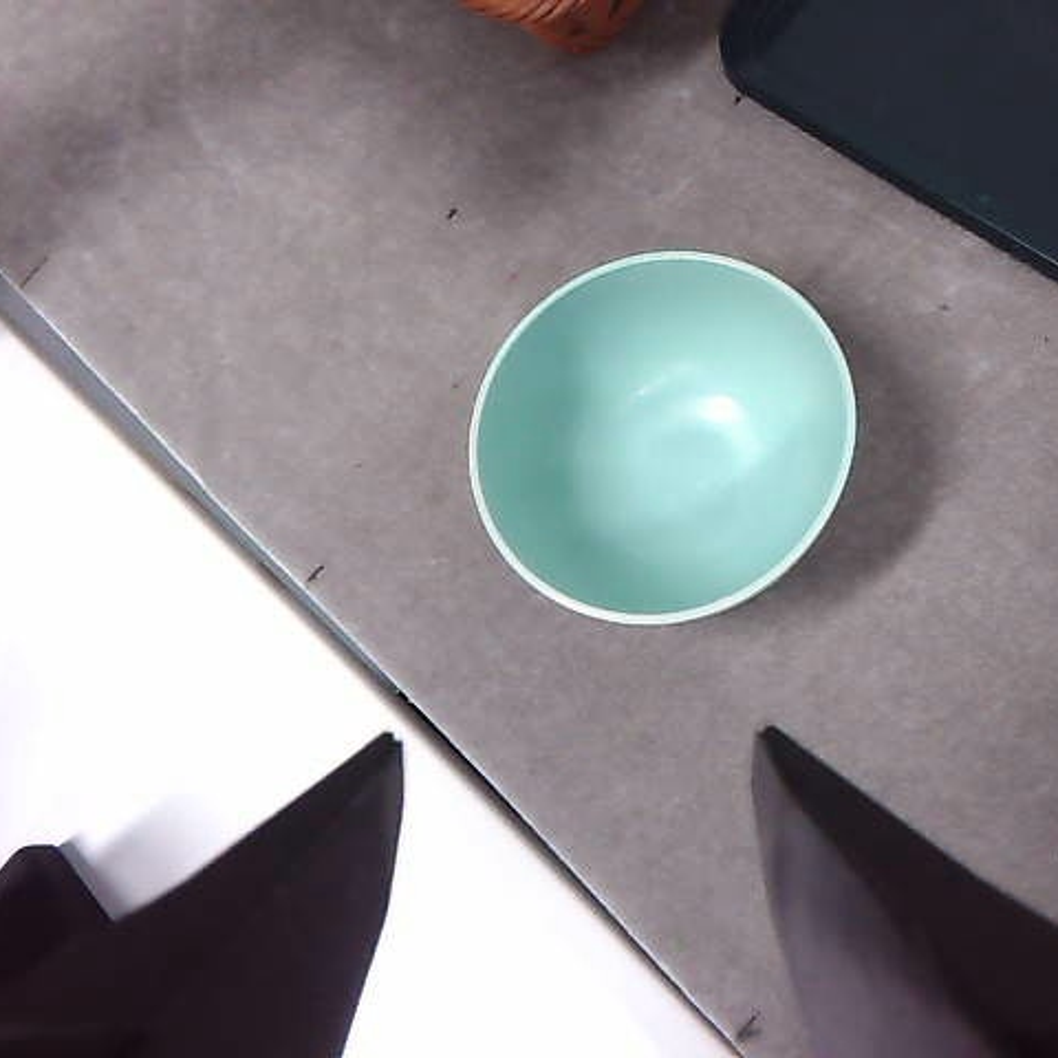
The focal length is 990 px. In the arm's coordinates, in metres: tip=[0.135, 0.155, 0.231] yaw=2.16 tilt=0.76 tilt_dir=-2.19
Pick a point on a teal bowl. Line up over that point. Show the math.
Teal bowl: at (660, 450)
Where the gripper would land: (785, 831)
Error right in the image ≈ -0.036 m
Error up in the image ≈ 0.131 m
Image right, in the arm's axes = (cos(yaw), sin(yaw)) = (cos(2.16), sin(2.16)) = (-0.556, 0.831)
Image up, in the arm's axes = (-sin(yaw), cos(yaw)) = (-0.831, -0.556)
Move = error right · image right + error up · image up = -0.036 · (-0.556, 0.831) + 0.131 · (-0.831, -0.556) = (-0.089, -0.103) m
Target = tip + move = (0.135, 0.155) + (-0.089, -0.103) = (0.046, 0.052) m
Distance to move = √((-0.089)² + (-0.103)²) = 0.136 m
Already lined up (within 0.02 m)? 0.136 ≥ 0.02, so no
